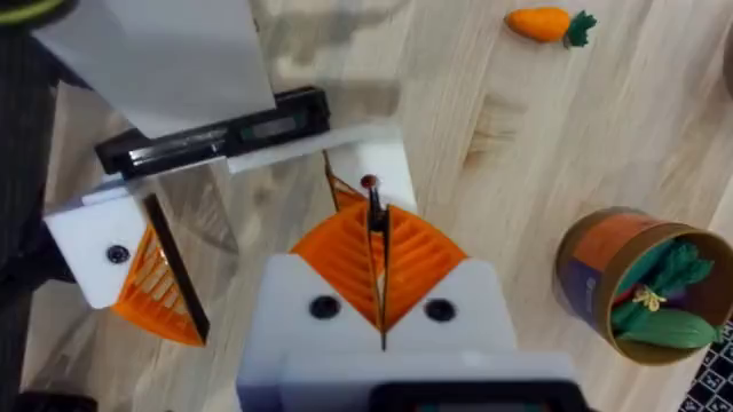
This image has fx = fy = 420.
How far do you reckon the surface at (444,151) is from the bucket near (637,285)? (in inches) Just the number.

8.8

Is the bucket near (637,285) less than 20 inches away from where the picture was taken? Yes or no?

yes

Give me the depth of the surface at (444,151). (in inches) Just the number.

16.3

Estimate depth: the surface at (512,189). (in inches) Just the number.

17.2

